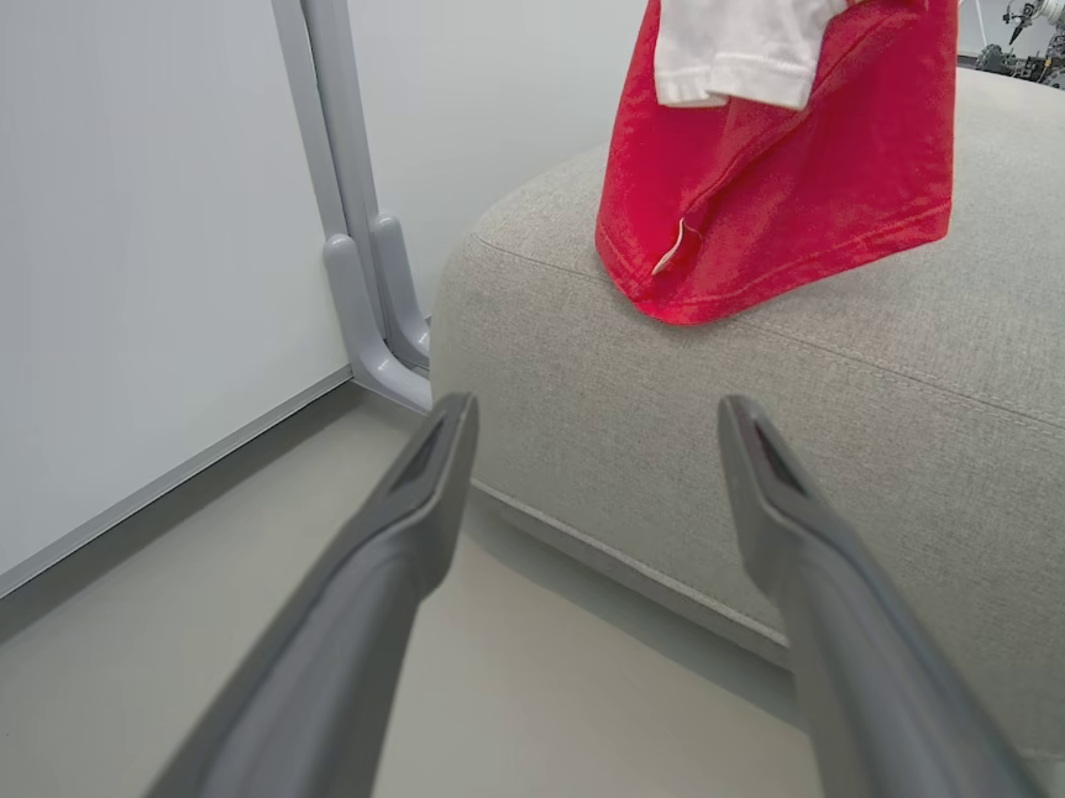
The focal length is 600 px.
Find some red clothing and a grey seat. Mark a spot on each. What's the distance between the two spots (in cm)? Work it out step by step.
Red clothing: pixel (785, 194), depth ≈ 33.4 cm
Grey seat: pixel (1005, 386), depth ≈ 31.3 cm
Offset across the image ≈ 15.3 cm
Depth offset = 33.4 − 31.3 = 2.1 cm
Straight-line distance = √(offset across the image² + depth offset²) = √(15.3² + 2.1²) = 15.4 cm
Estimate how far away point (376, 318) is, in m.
0.744
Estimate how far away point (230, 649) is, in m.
0.513
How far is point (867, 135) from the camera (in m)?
0.312
